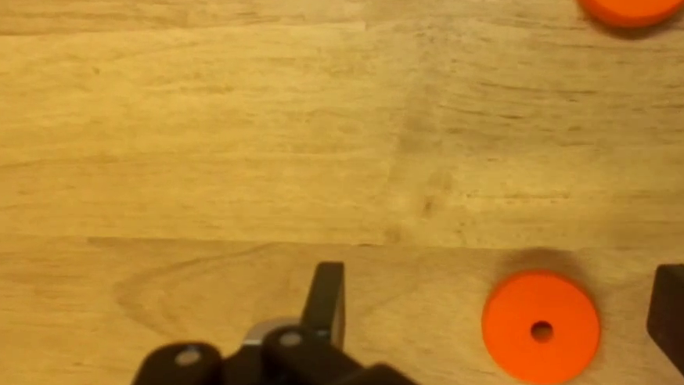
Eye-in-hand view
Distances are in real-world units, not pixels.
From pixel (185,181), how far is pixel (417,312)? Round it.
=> 10 centimetres
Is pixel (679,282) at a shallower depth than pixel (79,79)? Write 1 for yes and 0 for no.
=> 1
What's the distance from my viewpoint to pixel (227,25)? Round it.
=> 21 centimetres
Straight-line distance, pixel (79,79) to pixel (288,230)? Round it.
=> 10 centimetres
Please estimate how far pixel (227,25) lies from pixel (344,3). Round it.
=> 4 centimetres
